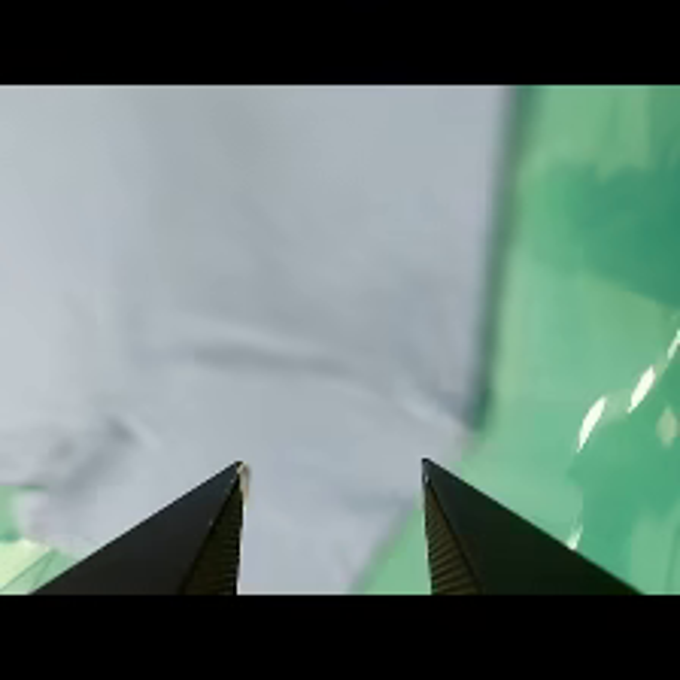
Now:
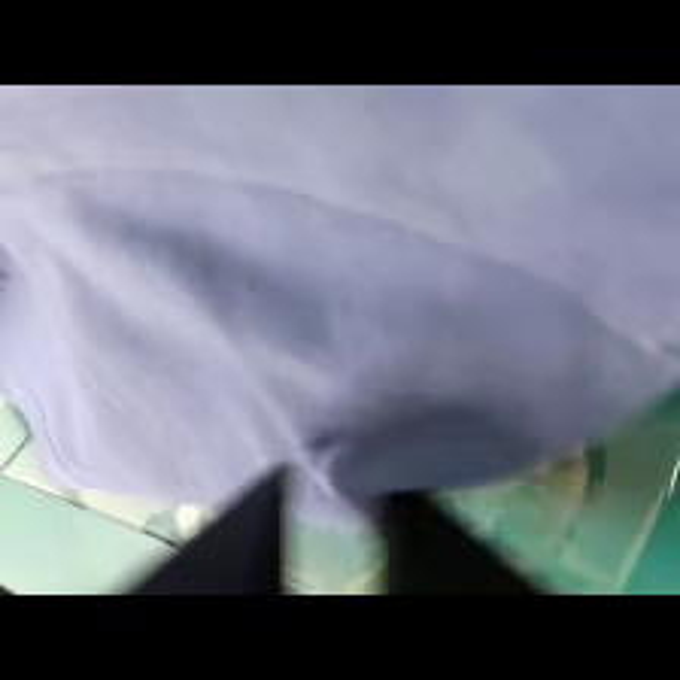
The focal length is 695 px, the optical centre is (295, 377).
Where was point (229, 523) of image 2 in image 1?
on the gripper
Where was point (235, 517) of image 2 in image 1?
on the gripper
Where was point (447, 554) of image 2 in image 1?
on the gripper
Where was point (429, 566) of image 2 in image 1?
on the gripper
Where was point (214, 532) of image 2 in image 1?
on the gripper
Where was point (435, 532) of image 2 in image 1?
on the gripper
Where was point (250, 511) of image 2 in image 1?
on the gripper
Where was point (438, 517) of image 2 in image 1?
on the gripper
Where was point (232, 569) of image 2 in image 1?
on the gripper
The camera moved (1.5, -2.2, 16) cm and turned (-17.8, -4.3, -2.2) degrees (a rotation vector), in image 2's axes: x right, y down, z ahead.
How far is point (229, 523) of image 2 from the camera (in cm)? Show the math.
Match in image 1: it moves with the camera, so can't triangulate
Estimated depth ≈ 12.9 cm
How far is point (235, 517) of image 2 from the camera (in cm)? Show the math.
Match in image 1: it moves with the camera, so can't triangulate
Estimated depth ≈ 13.3 cm
